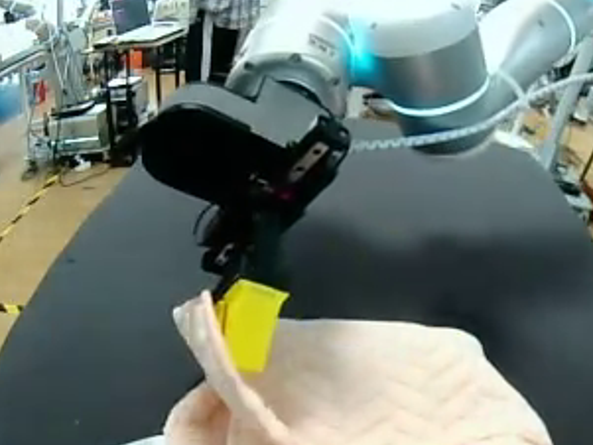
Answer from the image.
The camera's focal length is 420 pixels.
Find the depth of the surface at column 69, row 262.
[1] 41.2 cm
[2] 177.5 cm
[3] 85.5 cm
[1] 41.2 cm

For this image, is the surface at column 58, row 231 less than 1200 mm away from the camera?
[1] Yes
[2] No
[2] No

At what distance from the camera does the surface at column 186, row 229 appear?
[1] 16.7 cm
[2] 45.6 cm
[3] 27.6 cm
[2] 45.6 cm

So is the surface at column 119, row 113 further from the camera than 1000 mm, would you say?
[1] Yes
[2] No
[1] Yes

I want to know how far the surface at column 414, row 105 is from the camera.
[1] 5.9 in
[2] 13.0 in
[2] 13.0 in

